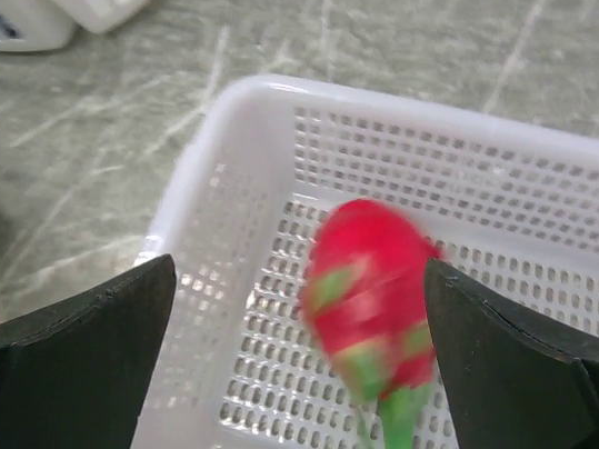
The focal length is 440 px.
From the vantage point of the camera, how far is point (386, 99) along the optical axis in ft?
0.838

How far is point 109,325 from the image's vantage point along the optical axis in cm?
10.6

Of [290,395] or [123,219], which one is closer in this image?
[290,395]

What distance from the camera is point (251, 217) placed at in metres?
0.328

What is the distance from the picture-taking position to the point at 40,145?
39.6 cm

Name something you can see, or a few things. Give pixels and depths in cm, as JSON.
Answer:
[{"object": "dragon fruit", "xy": [370, 297], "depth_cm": 25.2}]

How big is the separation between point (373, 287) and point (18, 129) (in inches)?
14.11

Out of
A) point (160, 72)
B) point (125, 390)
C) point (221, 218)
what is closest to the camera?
point (125, 390)

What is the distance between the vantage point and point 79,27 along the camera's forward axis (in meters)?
0.435

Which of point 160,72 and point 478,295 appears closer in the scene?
point 478,295

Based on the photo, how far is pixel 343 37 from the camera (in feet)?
1.352

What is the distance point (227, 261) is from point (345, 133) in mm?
119

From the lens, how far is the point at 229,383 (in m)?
0.322

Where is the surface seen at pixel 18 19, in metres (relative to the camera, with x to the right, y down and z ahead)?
(-0.243, -0.177, 0.378)

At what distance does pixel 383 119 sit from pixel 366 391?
0.161m

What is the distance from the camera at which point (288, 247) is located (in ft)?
1.159

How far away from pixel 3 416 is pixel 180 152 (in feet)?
1.086

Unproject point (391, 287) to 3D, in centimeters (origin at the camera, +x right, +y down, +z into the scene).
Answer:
(5.3, 3.6, 25.2)
